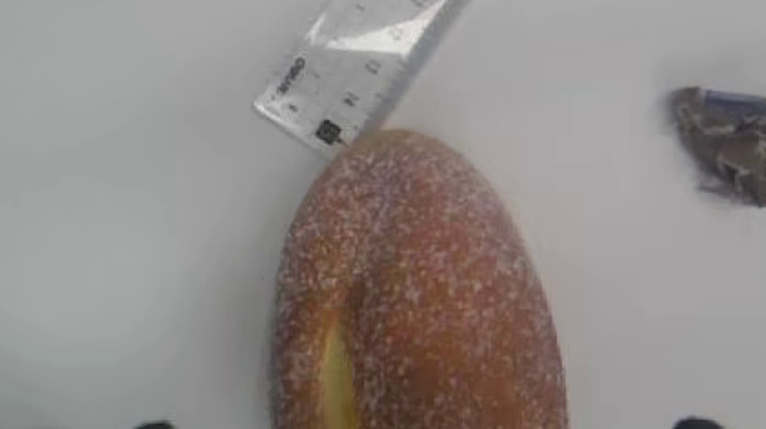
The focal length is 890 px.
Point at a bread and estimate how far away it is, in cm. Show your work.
Location: (419, 406)
Endpoints: (273, 387), (563, 387)
Apparent size = 563 - 273 = 290 px
Actual size: about 5.7 cm
Depth = focal length * actual size / apparent size = 890 * 5.7 / 290 = 17.5 cm
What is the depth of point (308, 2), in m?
0.22
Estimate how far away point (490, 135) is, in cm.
22.8
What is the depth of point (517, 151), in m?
0.23
